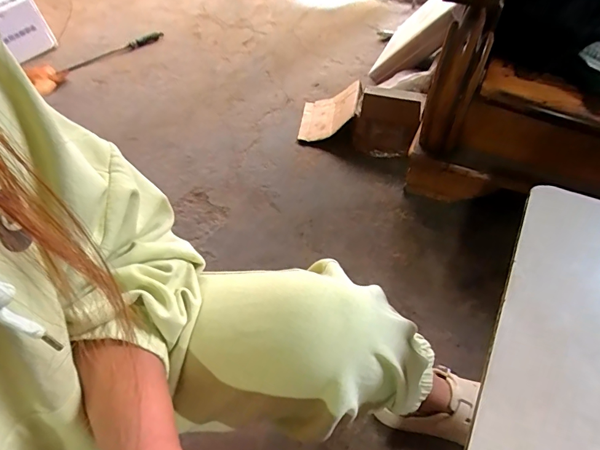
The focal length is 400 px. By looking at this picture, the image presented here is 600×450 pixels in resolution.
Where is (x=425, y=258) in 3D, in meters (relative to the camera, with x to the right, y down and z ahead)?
(0.275, 0.074, 0.870)

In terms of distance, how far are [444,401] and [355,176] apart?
1.887 ft

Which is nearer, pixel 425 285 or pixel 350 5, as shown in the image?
pixel 425 285

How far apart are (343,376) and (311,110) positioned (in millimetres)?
979

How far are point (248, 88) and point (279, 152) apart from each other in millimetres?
324

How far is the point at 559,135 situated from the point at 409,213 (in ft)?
1.099

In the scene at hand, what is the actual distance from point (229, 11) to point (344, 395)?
1560mm

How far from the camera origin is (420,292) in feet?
2.680

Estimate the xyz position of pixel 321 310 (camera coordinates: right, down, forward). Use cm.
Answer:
(1.6, 6.6, 30.8)

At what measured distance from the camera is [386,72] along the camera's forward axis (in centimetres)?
118.9

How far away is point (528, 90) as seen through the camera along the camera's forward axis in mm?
685

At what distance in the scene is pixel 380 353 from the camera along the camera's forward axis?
0.322 meters

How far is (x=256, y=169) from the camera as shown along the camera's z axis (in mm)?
1075

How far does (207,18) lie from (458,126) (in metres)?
1.157

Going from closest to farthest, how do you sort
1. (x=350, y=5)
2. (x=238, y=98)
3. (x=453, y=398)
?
(x=453, y=398)
(x=238, y=98)
(x=350, y=5)

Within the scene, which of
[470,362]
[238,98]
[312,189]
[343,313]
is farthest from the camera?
[238,98]

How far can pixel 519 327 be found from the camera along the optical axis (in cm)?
32.3

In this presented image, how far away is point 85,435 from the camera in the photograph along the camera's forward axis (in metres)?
0.302

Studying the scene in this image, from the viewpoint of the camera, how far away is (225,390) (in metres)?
0.324

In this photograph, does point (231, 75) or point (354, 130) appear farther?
point (231, 75)

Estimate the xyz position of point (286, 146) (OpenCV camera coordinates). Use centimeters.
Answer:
(-3.8, -21.9, 109.9)

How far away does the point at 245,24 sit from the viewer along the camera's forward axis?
148.5 centimetres

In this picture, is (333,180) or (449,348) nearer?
(449,348)
